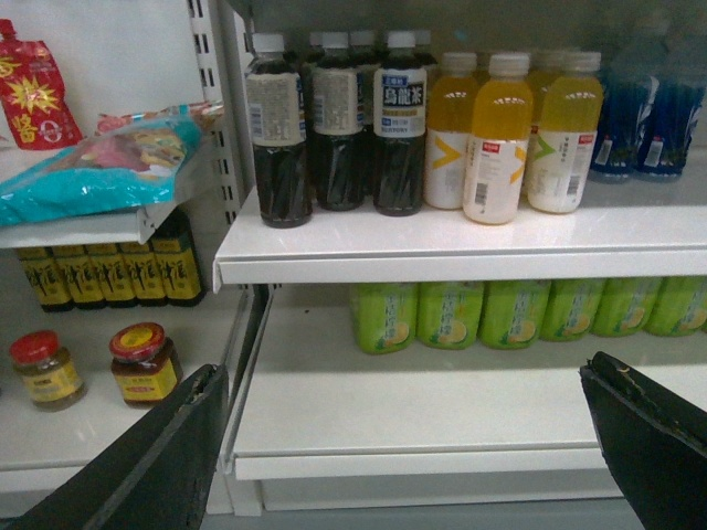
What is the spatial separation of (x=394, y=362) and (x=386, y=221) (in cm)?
26.2

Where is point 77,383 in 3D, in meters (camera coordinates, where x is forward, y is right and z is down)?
(0.641, -0.412, 0.160)

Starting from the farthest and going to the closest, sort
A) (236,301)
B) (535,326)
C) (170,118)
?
(236,301)
(535,326)
(170,118)

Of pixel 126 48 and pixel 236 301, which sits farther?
pixel 236 301

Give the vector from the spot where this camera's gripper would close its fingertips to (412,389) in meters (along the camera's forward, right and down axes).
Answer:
(0.566, 0.067, 0.151)

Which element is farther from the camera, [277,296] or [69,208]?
[277,296]

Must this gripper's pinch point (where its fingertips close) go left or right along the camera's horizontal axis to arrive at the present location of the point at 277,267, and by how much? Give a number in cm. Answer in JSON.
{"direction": "left", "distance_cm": 10.1}

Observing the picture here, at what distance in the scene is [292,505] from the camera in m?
0.699

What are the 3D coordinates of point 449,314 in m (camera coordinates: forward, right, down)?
(0.697, 0.136, 0.063)

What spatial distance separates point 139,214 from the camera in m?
0.453

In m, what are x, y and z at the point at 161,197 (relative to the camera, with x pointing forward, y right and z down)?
(0.421, -0.190, -0.073)

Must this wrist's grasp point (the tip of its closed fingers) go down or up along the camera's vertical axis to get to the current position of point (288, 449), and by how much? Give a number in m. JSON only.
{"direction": "down", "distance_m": 0.210}

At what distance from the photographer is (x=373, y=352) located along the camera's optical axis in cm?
72.4

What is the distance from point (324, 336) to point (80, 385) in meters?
0.374

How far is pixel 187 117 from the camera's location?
0.656 meters

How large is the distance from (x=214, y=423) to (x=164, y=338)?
579 mm

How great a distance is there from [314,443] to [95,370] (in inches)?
15.02

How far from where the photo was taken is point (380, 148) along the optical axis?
53.4cm

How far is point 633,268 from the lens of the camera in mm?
492

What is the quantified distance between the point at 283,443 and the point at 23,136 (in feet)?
1.999

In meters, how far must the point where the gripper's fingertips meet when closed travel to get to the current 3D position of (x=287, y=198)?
0.449

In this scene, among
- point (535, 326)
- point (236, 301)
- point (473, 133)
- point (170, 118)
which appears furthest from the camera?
point (236, 301)

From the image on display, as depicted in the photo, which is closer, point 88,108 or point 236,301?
point 88,108

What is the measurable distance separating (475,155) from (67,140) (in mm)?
625

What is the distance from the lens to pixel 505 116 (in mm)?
477

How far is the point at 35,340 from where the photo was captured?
0.600 meters

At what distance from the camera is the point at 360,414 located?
0.631 meters
